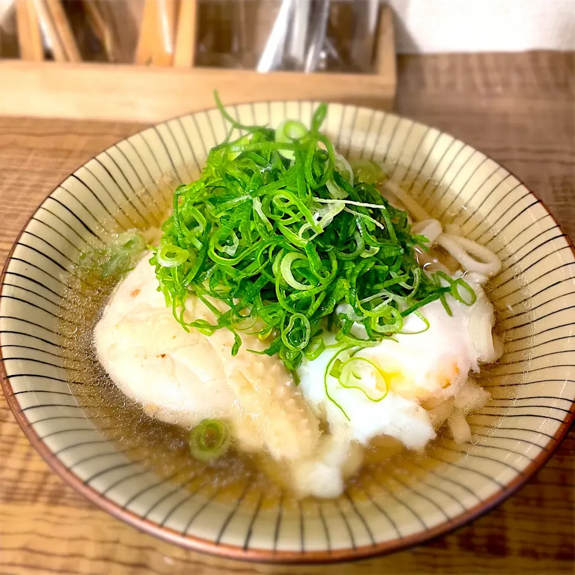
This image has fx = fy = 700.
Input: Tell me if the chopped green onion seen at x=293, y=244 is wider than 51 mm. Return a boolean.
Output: True
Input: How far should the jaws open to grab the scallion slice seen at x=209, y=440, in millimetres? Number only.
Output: 13
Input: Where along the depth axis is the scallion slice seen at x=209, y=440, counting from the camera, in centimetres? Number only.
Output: 23.5
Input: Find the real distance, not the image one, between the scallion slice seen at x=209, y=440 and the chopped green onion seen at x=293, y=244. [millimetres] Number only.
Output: 72
